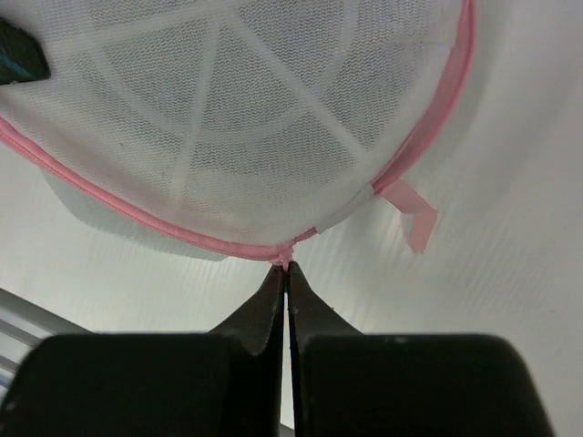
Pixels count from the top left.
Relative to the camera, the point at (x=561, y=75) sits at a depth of 17.0 cm.
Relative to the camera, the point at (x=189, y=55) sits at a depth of 12.0 cm.
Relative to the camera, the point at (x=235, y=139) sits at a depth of 13.1 cm.
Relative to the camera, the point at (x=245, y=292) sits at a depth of 22.2 cm.
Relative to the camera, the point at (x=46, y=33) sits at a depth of 11.7 cm.
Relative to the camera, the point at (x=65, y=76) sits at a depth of 12.1 cm.
